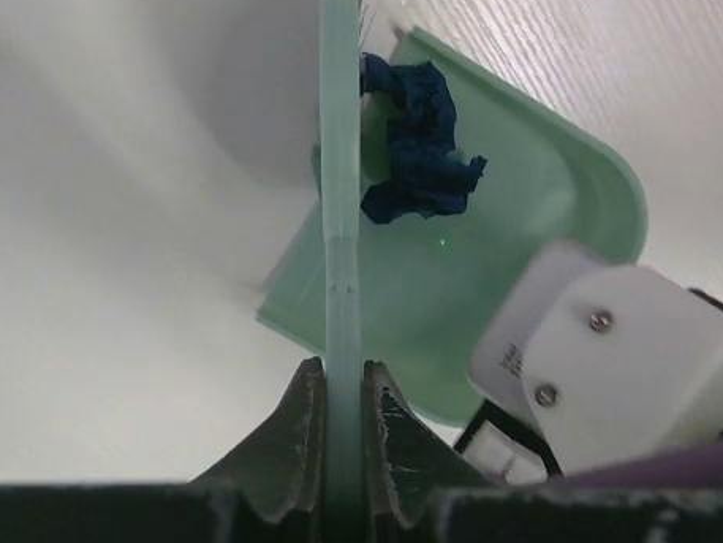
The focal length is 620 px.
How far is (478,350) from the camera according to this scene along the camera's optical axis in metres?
0.14

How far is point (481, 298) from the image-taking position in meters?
0.31

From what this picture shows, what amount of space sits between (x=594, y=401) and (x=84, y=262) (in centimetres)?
22.5

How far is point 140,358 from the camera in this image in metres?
0.29

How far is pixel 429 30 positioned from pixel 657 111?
4.44 inches

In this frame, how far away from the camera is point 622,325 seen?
0.421 feet

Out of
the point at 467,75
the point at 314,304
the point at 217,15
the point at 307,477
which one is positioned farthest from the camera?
the point at 314,304

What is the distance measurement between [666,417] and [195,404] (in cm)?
23.5

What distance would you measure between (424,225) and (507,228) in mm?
40

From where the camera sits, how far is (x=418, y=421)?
10.6 cm

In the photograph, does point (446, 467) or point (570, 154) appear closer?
point (446, 467)

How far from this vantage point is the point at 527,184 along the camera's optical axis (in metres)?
0.29

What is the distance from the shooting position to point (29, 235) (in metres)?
0.26

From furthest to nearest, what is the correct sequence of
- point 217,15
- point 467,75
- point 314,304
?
point 314,304
point 467,75
point 217,15

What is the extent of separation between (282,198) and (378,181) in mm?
43

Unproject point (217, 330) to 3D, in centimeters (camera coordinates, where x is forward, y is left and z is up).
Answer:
(29.3, 6.9, -2.8)

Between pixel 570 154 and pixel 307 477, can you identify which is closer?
pixel 307 477

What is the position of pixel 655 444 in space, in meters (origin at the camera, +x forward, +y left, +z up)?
(0.126, -0.061, -0.036)

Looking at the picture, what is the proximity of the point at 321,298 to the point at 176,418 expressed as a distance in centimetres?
9.8

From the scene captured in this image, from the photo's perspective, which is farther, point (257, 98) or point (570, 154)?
point (570, 154)

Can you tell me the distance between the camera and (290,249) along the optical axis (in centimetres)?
28.3

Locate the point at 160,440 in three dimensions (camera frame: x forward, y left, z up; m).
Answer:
(0.311, 0.103, -0.087)

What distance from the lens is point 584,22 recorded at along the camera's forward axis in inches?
10.41
